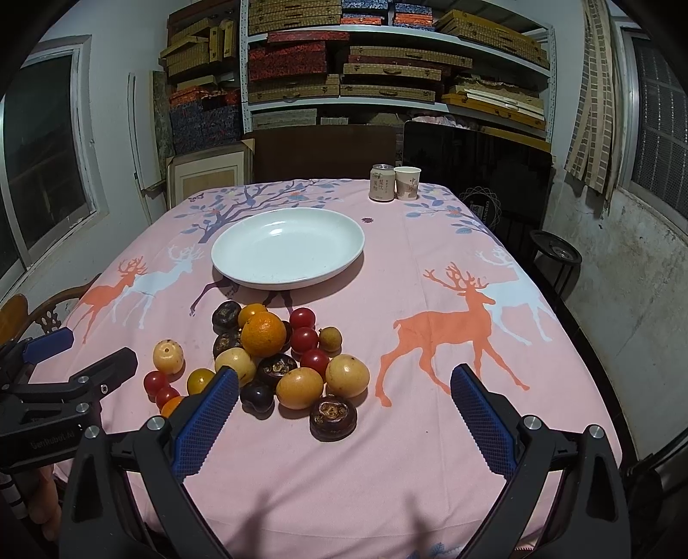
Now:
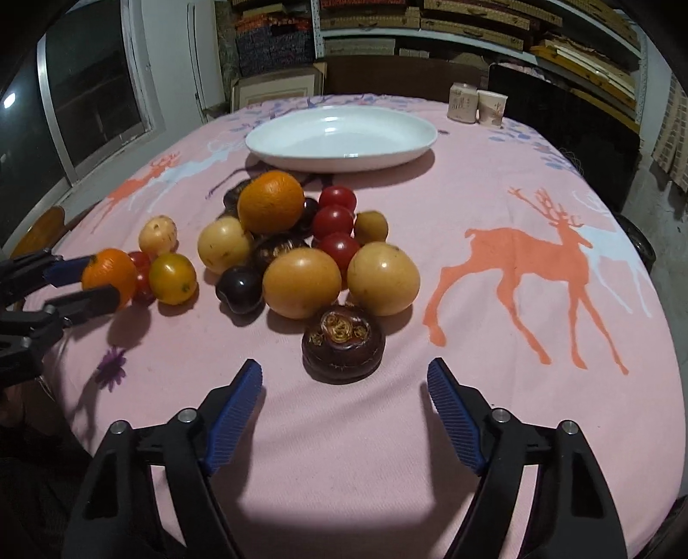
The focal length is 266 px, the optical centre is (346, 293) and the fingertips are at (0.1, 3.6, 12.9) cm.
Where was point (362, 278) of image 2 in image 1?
[337, 381]
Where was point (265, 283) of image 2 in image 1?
[279, 393]
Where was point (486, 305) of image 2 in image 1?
[413, 374]
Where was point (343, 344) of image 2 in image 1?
[335, 419]
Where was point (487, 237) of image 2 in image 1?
[409, 324]
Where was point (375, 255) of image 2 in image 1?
[341, 366]
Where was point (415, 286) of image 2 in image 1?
[367, 378]
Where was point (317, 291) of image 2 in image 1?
[312, 393]
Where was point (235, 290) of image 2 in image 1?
[255, 398]
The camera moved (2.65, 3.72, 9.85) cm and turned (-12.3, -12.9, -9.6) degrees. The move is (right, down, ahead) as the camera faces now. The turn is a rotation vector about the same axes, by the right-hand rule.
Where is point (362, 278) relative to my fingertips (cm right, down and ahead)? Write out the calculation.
Match in image 1: (337, 381)
Lens distortion: too large to triangulate
Depth: about 13.6 cm
Right of the camera = (x - centre x) * depth / focal length = (362 - 346) * 13.6 / 266 = 0.8 cm
Down from the camera = (y - centre y) * depth / focal length = (278 - 293) * 13.6 / 266 = -0.8 cm
Offset = (right, down, depth) - fingertips = (0.8, -0.8, 13.6) - (0.1, 3.6, 12.9) = (0.7, -4.4, 0.7) cm
Between the fingers? no
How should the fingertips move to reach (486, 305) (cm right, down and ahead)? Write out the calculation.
Match in image 1: (413, 374)
Lens distortion: too large to triangulate
Depth: about 15.6 cm
Right of the camera: about 9.1 cm
Down from the camera: about 0.8 cm
Offset = (right, down, depth) - fingertips = (9.1, 0.8, 15.6) - (0.1, 3.6, 12.9) = (9.0, -2.8, 2.7) cm
Between the fingers? no
